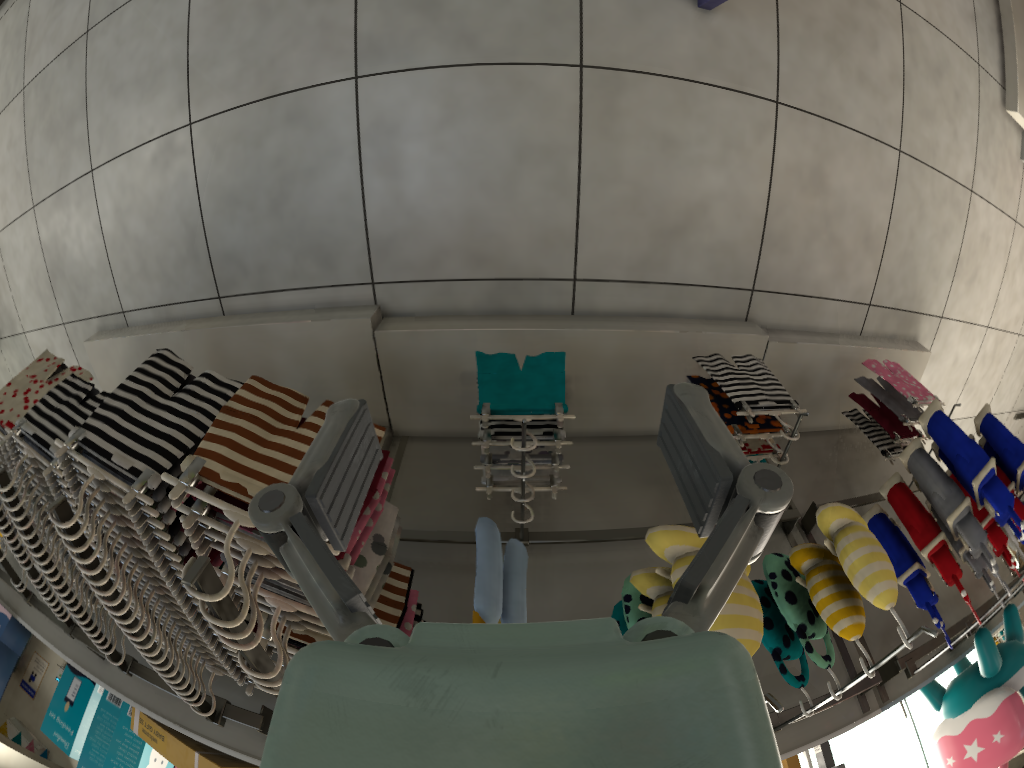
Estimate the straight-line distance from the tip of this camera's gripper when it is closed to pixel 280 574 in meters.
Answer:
0.359

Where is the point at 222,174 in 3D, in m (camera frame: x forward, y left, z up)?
(0.912, 0.849, 0.614)

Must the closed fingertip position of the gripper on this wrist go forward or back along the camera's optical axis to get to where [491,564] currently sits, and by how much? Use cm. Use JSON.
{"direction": "forward", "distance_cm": 25.9}

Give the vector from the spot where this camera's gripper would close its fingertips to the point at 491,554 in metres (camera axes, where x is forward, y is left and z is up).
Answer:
(0.269, 0.023, -0.163)

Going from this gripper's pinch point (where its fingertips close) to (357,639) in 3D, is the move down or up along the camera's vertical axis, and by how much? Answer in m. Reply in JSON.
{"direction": "down", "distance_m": 0.033}

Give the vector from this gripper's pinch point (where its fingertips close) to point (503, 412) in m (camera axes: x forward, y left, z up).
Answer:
(0.668, 0.018, -0.043)

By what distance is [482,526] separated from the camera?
427mm

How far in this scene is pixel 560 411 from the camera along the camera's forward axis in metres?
0.790

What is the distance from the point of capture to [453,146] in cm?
92.3

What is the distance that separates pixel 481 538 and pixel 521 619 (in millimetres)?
95

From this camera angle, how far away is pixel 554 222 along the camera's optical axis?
3.380ft

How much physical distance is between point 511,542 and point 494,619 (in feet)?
0.381

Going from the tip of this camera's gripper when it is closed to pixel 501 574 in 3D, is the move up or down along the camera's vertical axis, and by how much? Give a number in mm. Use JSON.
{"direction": "down", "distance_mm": 184}

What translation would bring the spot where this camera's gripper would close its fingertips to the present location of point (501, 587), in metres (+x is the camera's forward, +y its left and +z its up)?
(0.250, 0.012, -0.192)

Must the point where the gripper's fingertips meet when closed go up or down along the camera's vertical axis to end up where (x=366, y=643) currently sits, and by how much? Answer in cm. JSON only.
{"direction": "down", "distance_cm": 3.2}

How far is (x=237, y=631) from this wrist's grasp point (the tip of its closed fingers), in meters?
0.353

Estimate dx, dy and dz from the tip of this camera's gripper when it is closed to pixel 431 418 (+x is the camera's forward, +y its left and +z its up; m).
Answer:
(1.102, 0.244, -0.091)

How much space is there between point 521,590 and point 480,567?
59mm

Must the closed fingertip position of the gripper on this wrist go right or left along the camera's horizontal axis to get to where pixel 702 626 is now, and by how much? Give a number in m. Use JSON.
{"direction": "right", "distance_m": 0.035}

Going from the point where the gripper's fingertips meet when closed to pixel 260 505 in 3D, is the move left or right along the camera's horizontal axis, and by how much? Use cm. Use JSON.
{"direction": "left", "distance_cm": 6.4}
